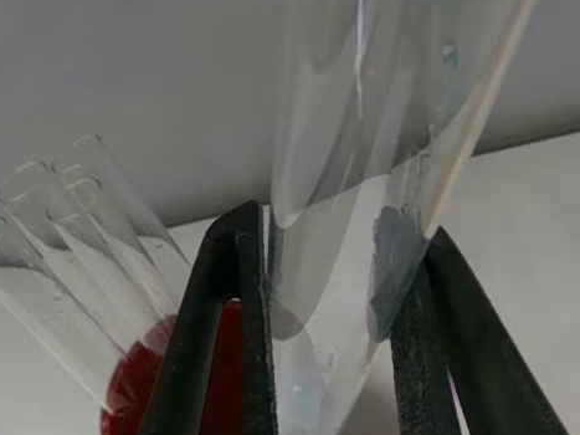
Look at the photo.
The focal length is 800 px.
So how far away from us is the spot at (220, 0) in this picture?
roughly 31.8 centimetres
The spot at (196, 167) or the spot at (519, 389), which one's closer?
the spot at (519, 389)
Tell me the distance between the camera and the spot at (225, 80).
roughly 35.4 centimetres
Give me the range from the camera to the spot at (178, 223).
roughly 43.3 centimetres
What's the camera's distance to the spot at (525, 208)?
roughly 39.9 centimetres
